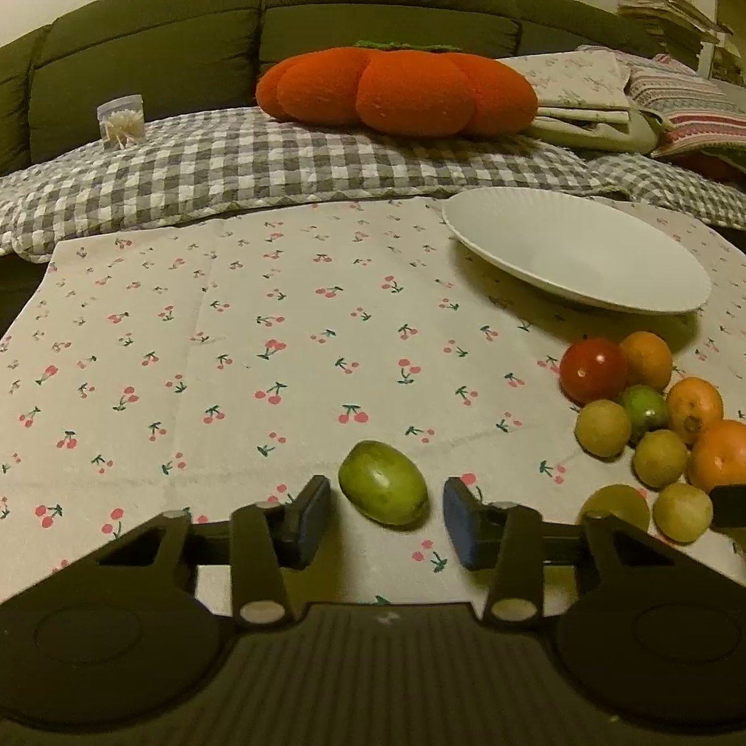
Tell me which of the grey checked blanket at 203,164 and the red tomato sits nearer to the lens. Answer: the red tomato
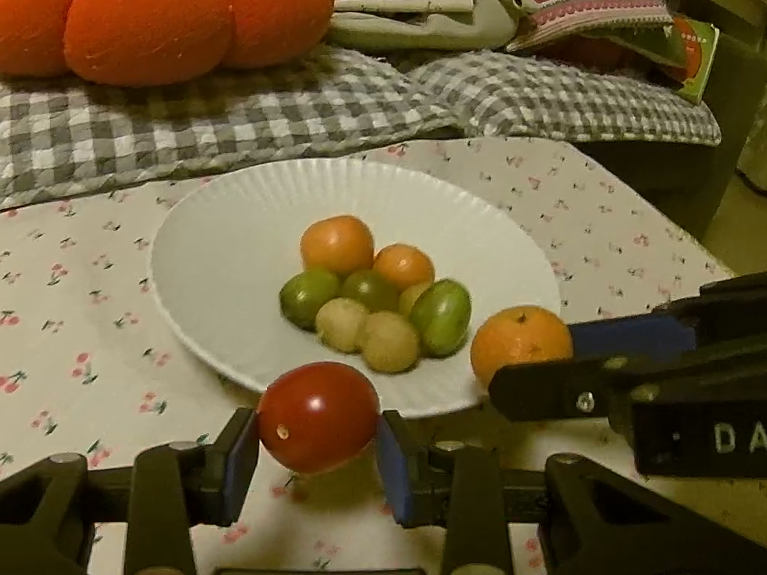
Tell me which of the white ridged plate and the red tomato at 319,411 sits nearer to the lens. Answer: the red tomato
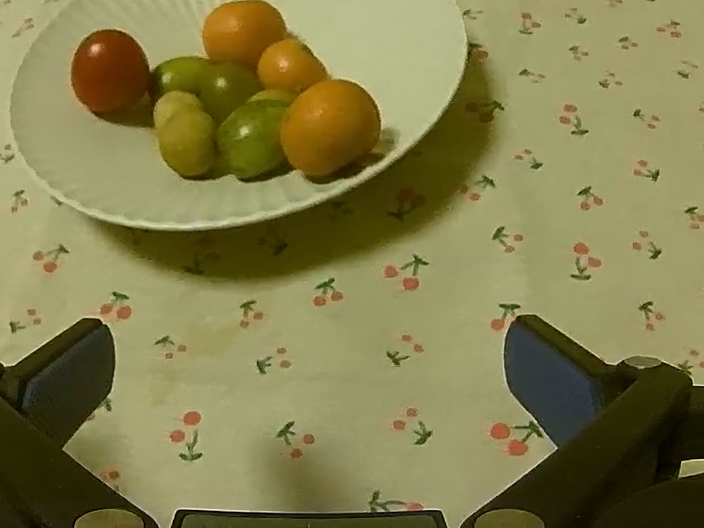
Tell me which of the orange fruit at 333,122 and the red tomato sits nearer to the lens. Answer: the orange fruit
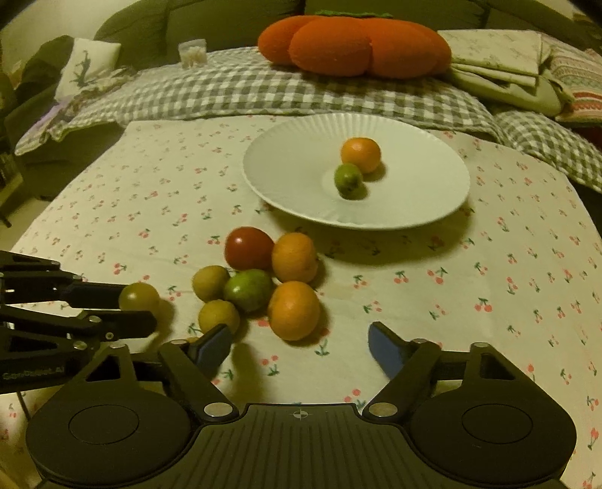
Tell me which of the white plate and the red tomato sits nearer to the lens. Answer: the red tomato
